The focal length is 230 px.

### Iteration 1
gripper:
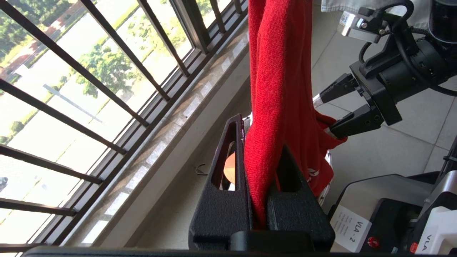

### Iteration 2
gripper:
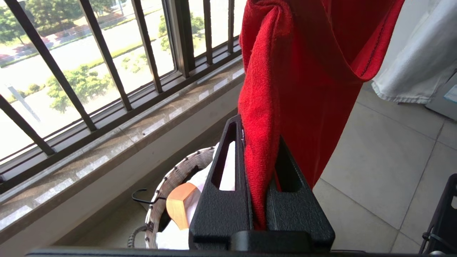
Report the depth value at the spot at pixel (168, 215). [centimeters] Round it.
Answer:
around 65 cm
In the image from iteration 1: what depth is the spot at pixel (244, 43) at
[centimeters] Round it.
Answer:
around 112 cm
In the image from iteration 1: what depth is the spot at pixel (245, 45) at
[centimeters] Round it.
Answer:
around 111 cm
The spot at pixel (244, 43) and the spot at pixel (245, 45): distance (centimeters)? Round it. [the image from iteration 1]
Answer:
around 1 cm
